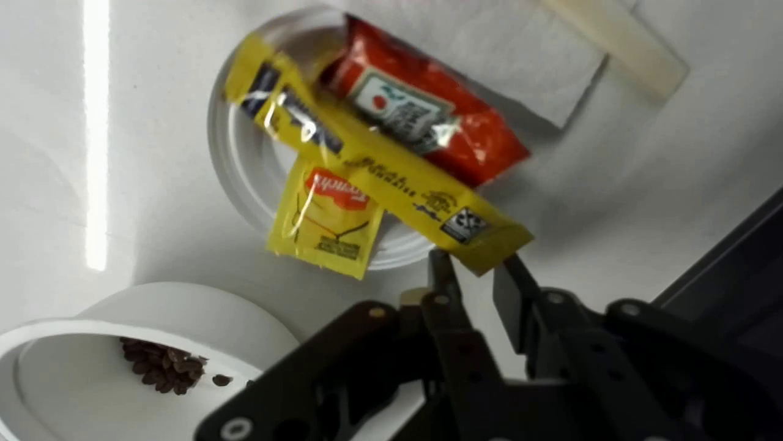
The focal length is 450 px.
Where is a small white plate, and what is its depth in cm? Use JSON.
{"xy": [254, 160], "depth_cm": 17.0}
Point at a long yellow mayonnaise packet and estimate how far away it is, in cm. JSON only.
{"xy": [311, 123], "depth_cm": 12.8}
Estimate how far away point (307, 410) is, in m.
0.09
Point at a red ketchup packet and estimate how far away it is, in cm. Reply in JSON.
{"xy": [395, 84], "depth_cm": 13.0}
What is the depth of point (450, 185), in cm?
13.0
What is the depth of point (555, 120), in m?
0.14
